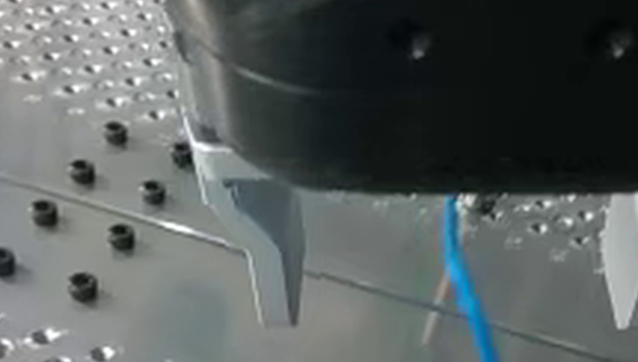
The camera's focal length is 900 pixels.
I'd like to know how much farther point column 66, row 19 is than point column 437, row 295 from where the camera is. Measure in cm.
Just about 12.3cm.
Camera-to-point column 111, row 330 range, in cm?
Its depth is about 31.4cm.
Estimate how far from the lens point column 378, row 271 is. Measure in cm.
Roughly 35.9cm from the viewpoint.
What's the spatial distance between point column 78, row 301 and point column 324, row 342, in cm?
Roughly 8.8cm in a straight line.
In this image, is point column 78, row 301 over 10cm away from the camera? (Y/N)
Y
